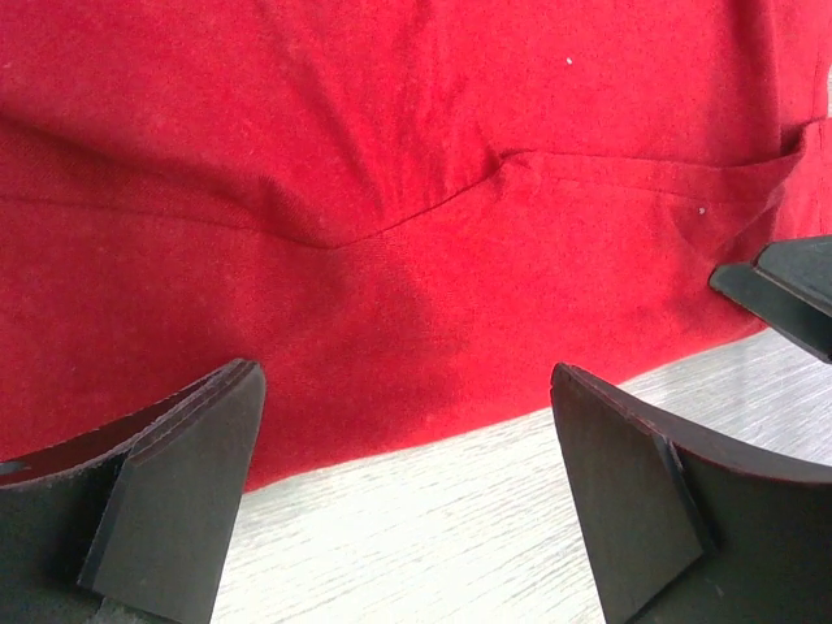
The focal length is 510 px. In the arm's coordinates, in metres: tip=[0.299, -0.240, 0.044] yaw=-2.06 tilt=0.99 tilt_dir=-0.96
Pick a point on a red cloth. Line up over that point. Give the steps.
Red cloth: pixel (411, 204)
Spot straight below the gripper: (361, 367)
Gap right in the picture ≈ 0.018 m
Gap up in the picture ≈ 0.055 m
Picture right, in the arm's axes = (cos(yaw), sin(yaw)) = (cos(-2.06), sin(-2.06)) = (-0.470, -0.883)
Picture up, in the arm's axes = (-sin(yaw), cos(yaw)) = (0.883, -0.470)
Move = gap right · picture right + gap up · picture up = 0.018 · (-0.470, -0.883) + 0.055 · (0.883, -0.470) = (0.040, -0.042) m
Goal = tip + move = (0.299, -0.240) + (0.040, -0.042) = (0.339, -0.282) m
Length of the move = √(0.040² + (-0.042)²) = 0.058 m
Lined up before moving (within 0.02 m)? 0.058 ≥ 0.02, so no
